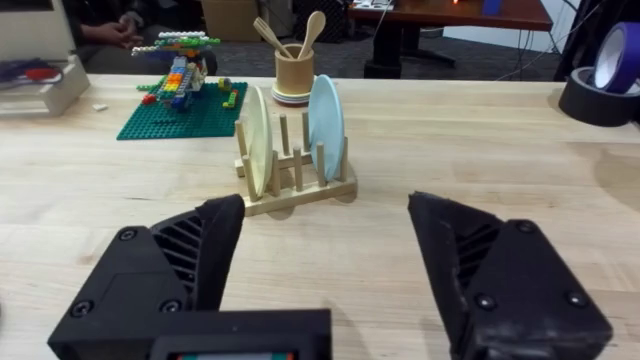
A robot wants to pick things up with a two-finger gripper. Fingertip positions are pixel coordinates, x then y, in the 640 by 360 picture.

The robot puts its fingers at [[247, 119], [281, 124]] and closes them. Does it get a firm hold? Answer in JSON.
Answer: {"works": true}

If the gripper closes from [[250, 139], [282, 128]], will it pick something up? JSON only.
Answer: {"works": true}

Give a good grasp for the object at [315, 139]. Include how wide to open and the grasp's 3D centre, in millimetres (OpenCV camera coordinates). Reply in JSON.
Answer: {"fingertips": [[255, 127], [345, 120]], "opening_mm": 90, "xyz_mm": [-23, -51, 367]}

